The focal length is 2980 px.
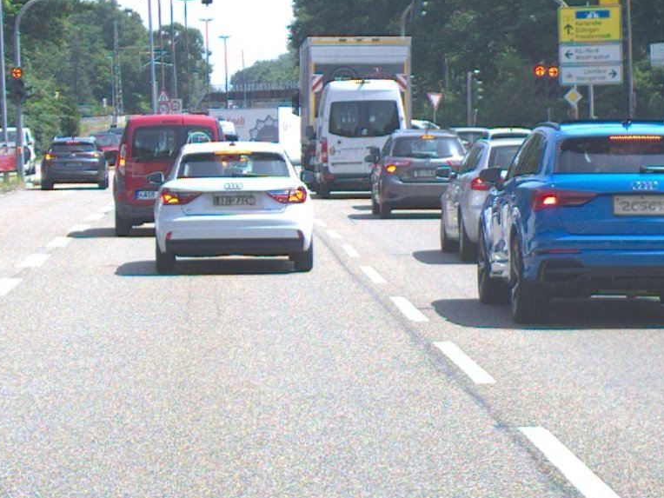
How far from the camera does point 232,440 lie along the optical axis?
14619mm

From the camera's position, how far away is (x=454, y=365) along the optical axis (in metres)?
19.2

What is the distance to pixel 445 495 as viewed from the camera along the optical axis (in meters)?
12.4

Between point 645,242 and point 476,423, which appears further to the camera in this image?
point 645,242

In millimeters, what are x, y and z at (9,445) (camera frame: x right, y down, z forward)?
(-1558, 941, 14352)

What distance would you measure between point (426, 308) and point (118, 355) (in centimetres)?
539

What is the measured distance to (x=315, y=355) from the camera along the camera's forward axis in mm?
19787

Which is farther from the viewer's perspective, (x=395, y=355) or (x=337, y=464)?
(x=395, y=355)

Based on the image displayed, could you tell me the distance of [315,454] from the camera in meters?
13.9

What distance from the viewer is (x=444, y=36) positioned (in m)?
74.7

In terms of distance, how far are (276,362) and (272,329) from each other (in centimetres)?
300

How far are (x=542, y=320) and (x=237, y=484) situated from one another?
427 inches

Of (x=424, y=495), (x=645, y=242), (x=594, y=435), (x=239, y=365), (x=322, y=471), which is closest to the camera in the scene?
(x=424, y=495)

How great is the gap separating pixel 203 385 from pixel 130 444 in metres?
3.18

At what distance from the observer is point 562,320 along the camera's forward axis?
23.4m

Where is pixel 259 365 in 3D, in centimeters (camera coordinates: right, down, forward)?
(-47, 74, 1912)

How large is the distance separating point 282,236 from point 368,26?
43.2 m

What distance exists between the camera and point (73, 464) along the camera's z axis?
1355 centimetres

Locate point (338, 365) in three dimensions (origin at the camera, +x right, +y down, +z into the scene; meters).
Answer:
(0.04, 0.74, 19.09)

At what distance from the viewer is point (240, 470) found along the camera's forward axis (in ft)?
43.7

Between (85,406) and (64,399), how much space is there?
408 millimetres

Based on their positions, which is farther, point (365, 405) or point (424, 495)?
point (365, 405)

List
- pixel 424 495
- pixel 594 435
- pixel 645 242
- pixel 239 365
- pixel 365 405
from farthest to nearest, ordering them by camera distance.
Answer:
pixel 645 242, pixel 239 365, pixel 365 405, pixel 594 435, pixel 424 495
